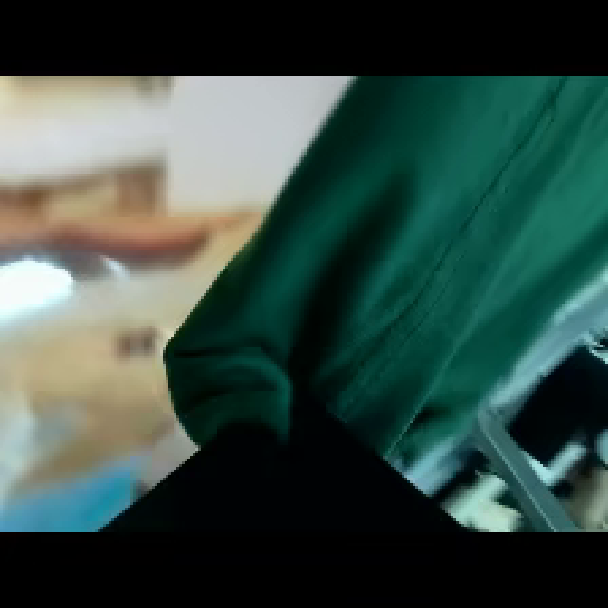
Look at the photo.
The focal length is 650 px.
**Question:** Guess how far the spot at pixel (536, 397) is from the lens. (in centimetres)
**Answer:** ~73.4 cm

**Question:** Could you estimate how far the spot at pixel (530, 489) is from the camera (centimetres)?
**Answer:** ~56.8 cm

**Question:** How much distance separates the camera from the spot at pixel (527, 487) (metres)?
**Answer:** ~0.569 m

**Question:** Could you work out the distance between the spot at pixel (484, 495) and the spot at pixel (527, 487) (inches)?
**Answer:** ~11.1 in

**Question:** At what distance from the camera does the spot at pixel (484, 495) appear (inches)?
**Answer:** ~32.9 in

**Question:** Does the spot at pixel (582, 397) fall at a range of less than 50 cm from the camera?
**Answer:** no

